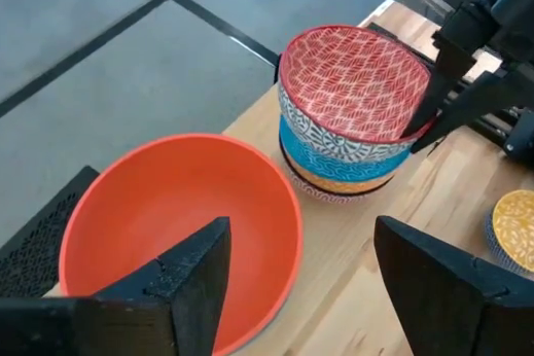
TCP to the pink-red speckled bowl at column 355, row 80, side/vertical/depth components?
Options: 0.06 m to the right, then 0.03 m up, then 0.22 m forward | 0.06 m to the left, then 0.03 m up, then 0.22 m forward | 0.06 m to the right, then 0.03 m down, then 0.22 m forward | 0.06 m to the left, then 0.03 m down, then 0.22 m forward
0.06 m to the right, then 0.03 m up, then 0.22 m forward
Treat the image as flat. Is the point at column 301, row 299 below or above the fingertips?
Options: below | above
below
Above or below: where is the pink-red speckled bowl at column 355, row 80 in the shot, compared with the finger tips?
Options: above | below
above
